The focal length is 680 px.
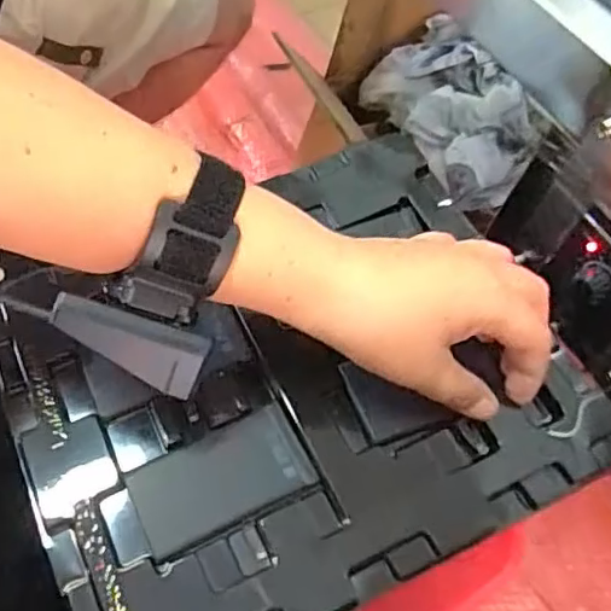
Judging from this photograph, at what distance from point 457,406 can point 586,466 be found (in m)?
0.070

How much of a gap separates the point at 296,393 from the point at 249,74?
106.2cm

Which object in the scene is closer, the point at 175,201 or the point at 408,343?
the point at 175,201

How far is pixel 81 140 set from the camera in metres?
0.237

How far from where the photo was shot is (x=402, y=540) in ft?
1.101

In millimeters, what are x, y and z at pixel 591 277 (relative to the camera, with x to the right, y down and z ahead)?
(150, -17, 388)

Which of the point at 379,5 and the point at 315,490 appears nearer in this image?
the point at 315,490

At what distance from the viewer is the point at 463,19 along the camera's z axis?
928 mm

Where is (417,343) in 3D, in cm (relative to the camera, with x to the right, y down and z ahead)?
(4.8, 1.6, 31.2)

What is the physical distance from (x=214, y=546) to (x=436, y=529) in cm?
10.4

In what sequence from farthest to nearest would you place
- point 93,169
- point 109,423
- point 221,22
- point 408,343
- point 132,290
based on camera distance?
point 221,22
point 109,423
point 408,343
point 132,290
point 93,169

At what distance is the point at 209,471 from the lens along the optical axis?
13.35 inches

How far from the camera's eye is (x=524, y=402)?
1.216 feet

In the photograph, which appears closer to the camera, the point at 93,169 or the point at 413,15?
the point at 93,169

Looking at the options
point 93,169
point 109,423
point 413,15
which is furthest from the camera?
point 413,15

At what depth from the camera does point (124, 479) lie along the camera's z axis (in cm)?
33.0

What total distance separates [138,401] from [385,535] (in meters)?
0.135

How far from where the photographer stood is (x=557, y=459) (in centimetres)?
36.0

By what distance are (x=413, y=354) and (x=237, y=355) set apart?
101 millimetres

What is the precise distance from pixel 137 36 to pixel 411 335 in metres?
0.572

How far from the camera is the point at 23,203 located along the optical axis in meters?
0.240

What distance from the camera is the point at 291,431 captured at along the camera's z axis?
0.353 m

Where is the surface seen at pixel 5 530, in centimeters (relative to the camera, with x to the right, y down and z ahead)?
(-16.4, 12.3, 36.2)
